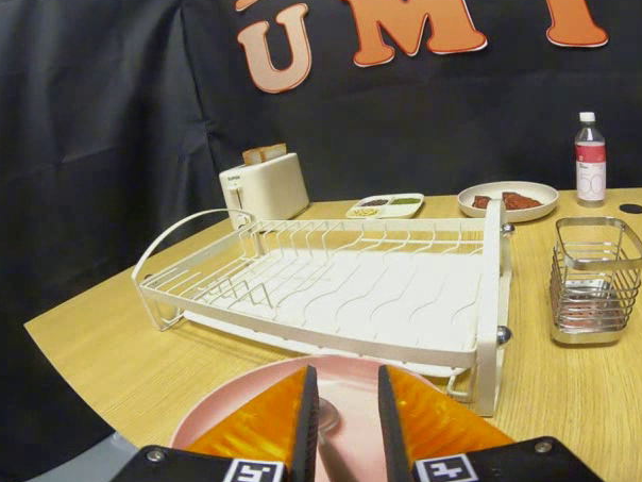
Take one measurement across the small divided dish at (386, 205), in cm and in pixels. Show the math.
Physical size ≈ 15.8 cm
Edge pixels: (349, 208), (423, 205)
Size in pixels = √((423 − 349)² + (208 − 205)²) = 74 px
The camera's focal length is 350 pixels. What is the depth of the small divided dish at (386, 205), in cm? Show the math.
Depth = focal length × physical size ÷ size in pixels = 350 × 15.8 ÷ 74 = 74.7 cm
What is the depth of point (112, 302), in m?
0.533
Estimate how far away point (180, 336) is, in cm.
38.4
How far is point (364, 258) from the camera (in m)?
0.482
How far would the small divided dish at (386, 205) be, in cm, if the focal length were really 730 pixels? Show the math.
Depth = focal length × physical size ÷ size in pixels = 730 × 15.8 ÷ 74 = 155.9 cm
